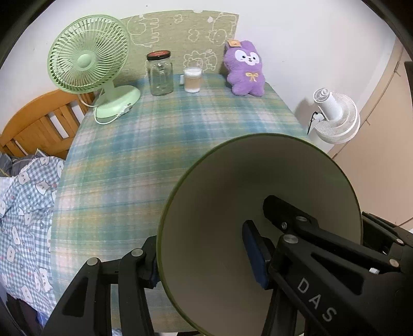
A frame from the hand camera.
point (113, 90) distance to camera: 15 in
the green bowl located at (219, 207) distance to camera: 4 in
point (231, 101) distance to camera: 17 in
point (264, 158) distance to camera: 4 in
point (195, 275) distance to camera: 3 in
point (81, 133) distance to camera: 14 in
